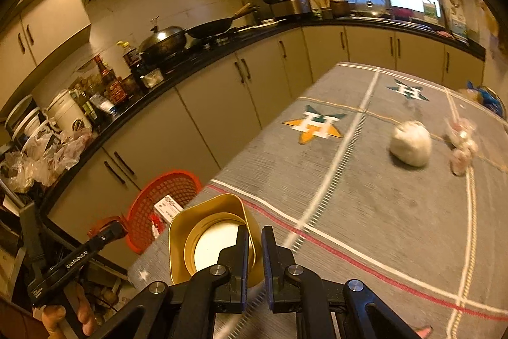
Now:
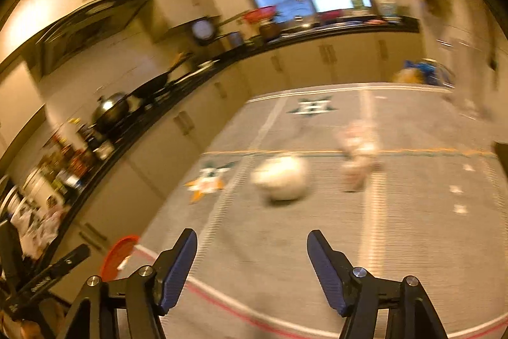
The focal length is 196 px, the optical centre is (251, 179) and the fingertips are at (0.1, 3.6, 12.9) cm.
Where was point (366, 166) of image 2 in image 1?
[469, 159]
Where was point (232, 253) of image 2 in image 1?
[367, 206]
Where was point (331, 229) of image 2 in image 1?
[455, 204]
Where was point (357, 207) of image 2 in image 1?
[463, 190]
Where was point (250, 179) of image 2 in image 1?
[365, 135]
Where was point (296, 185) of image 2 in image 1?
[426, 153]
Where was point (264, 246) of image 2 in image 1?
[399, 205]
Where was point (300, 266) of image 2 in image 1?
[436, 230]
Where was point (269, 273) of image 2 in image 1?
[408, 232]
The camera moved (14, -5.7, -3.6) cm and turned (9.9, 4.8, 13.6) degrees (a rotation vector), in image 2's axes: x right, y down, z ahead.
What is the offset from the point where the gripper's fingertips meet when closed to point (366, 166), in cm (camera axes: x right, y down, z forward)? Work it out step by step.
Match in image 1: (469, 159)
Lens distortion: too large to triangulate
Depth ≈ 20.6 cm
Right of the camera ≈ 13.9 cm
Down from the camera ≈ -1.6 cm
Offset = (right, down, depth) − fingertips = (13.9, -1.6, 20.6) − (0.1, 3.6, 12.9) = (13.8, -5.2, 7.7) cm
Between the fingers? no
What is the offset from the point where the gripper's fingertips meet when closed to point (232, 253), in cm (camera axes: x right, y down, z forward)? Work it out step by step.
Match in image 1: (367, 206)
Lens distortion: too large to triangulate
Depth ≈ 22.5 cm
Right of the camera ≈ -2.3 cm
Down from the camera ≈ 8.9 cm
Offset = (right, down, depth) − fingertips = (-2.3, 8.9, 22.5) − (0.1, 3.6, 12.9) = (-2.4, 5.3, 9.6) cm
Between the fingers? no
